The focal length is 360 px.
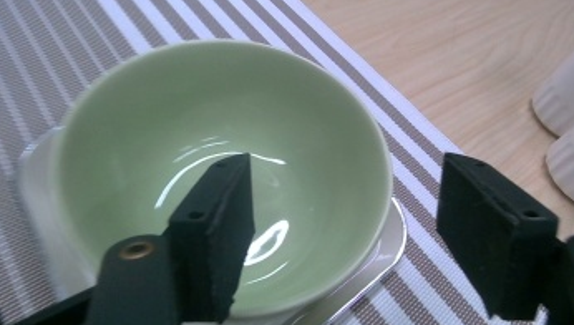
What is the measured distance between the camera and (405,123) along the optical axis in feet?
0.835

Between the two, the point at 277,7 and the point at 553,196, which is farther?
the point at 277,7

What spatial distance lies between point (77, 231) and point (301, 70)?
112 mm

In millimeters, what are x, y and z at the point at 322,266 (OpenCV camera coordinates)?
(13, 38, 132)

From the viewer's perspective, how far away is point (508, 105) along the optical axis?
28.8 centimetres

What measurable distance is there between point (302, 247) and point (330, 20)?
0.706ft

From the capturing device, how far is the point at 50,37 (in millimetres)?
244

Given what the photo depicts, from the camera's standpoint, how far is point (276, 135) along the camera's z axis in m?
0.194

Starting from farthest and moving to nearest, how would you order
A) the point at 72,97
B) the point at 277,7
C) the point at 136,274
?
1. the point at 277,7
2. the point at 72,97
3. the point at 136,274

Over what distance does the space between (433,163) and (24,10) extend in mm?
296

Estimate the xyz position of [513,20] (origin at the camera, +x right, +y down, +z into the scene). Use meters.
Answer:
(0.250, -0.157, 0.375)

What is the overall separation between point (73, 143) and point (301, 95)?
0.320 ft

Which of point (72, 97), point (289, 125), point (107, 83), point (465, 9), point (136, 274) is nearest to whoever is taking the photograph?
point (136, 274)

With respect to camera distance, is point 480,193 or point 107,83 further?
point 107,83

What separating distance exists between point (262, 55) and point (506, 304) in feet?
0.465

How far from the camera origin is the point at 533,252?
0.219 ft

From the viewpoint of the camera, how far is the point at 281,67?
0.175 metres

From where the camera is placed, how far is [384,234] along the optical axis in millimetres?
195

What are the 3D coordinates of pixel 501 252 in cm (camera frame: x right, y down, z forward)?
(4.4, 1.9, 7.1)

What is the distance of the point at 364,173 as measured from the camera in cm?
15.3

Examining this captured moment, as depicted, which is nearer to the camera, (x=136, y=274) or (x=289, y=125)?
(x=136, y=274)

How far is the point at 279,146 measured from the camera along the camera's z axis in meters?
0.196

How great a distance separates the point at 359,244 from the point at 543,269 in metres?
0.065
